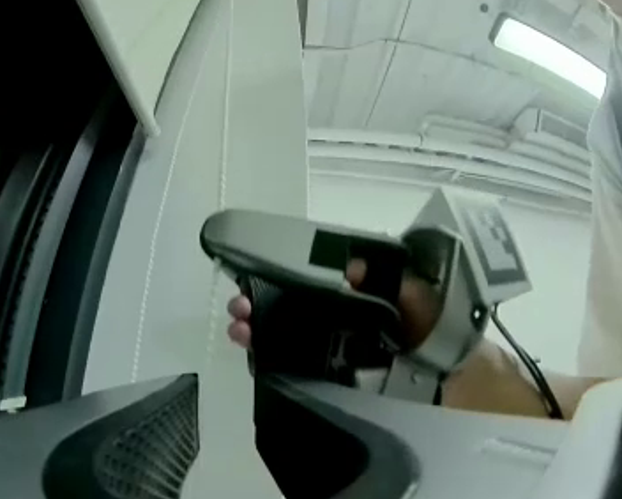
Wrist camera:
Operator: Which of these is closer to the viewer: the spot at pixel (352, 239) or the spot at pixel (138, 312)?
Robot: spot at pixel (352, 239)
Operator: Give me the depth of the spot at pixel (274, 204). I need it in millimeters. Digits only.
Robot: 306
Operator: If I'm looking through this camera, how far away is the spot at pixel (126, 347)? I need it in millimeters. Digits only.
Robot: 224
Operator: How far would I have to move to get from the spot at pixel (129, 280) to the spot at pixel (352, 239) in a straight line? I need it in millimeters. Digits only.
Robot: 253
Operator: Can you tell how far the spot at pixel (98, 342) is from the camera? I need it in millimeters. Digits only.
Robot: 219
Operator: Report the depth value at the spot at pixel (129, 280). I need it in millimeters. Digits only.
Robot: 250
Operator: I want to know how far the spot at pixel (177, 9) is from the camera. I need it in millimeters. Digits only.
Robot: 312
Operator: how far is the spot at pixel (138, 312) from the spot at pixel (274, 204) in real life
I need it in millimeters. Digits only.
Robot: 197
